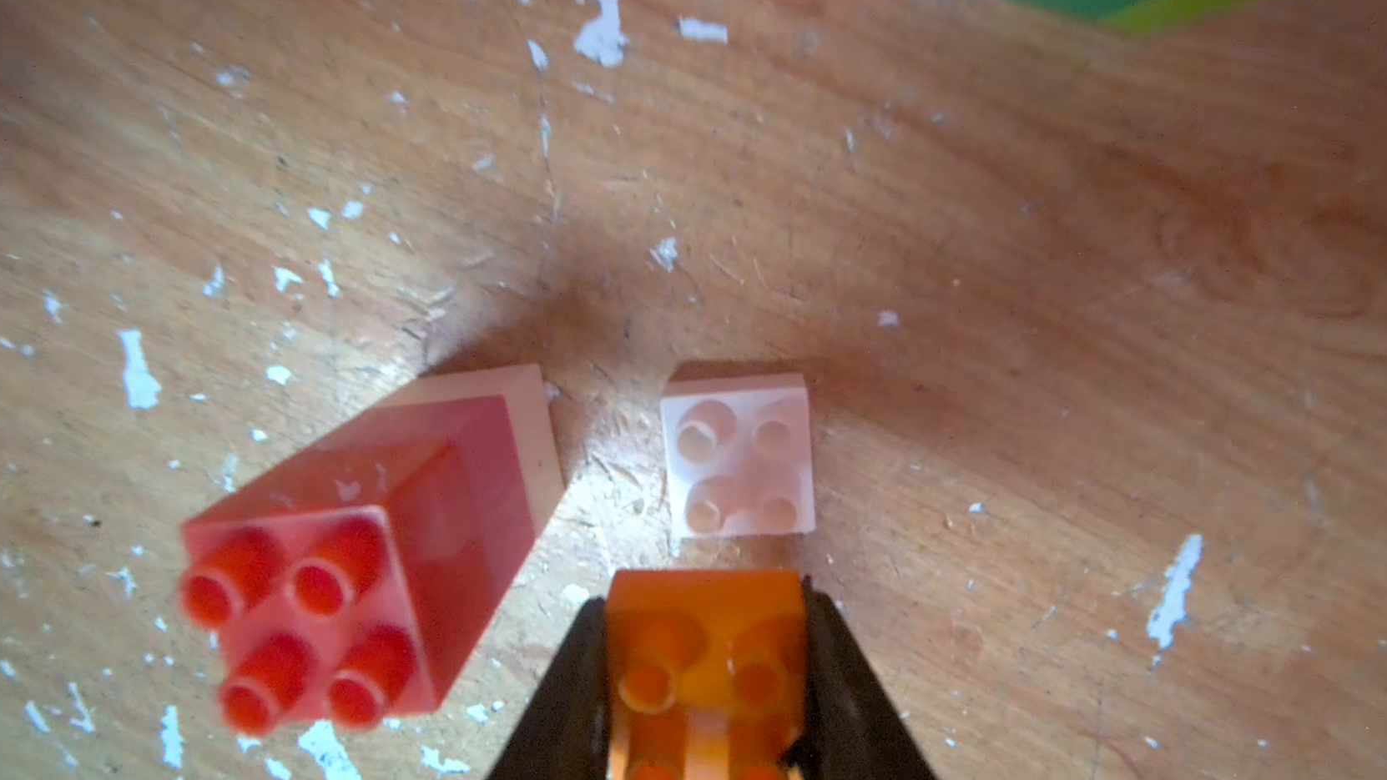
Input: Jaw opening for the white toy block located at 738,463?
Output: Roughly 3.2 centimeters
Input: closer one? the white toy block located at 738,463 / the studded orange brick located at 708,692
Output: The studded orange brick
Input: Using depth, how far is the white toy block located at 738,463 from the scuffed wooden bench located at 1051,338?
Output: Roughly 7.3 centimeters
